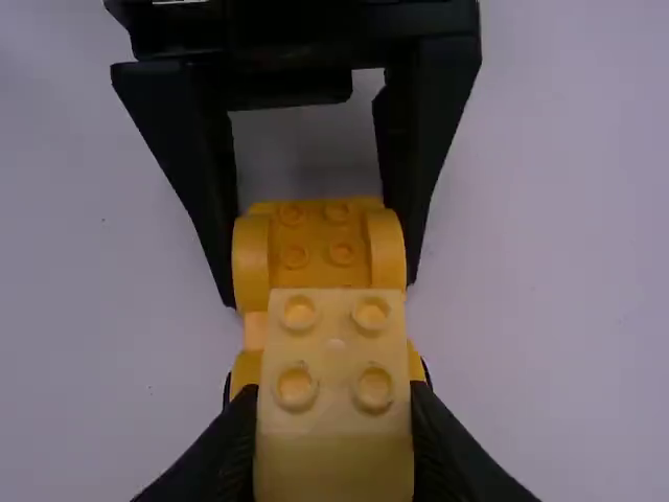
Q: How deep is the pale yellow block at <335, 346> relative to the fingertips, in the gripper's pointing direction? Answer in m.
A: 0.007 m
